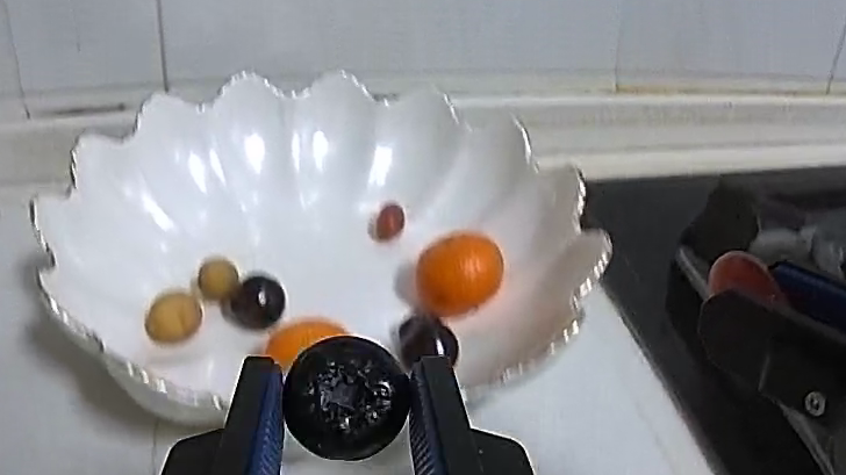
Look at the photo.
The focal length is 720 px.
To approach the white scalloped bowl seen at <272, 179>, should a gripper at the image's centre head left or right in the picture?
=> left
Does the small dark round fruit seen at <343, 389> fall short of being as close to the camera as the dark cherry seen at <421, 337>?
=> no
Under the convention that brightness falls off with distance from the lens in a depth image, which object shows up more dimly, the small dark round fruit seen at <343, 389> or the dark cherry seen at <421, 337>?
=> the dark cherry
